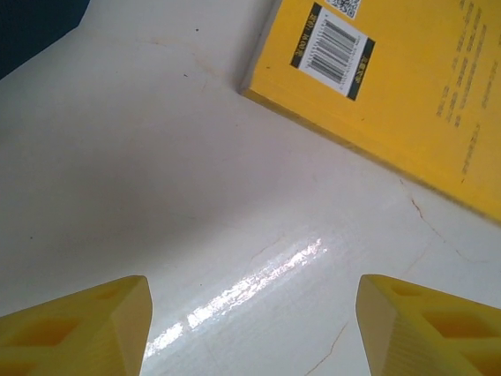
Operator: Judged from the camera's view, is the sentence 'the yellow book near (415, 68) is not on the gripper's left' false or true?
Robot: true
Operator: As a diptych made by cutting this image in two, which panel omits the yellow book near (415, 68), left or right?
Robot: left
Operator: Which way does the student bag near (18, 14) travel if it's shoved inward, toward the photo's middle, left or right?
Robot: right
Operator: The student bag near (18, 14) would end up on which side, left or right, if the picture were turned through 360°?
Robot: left
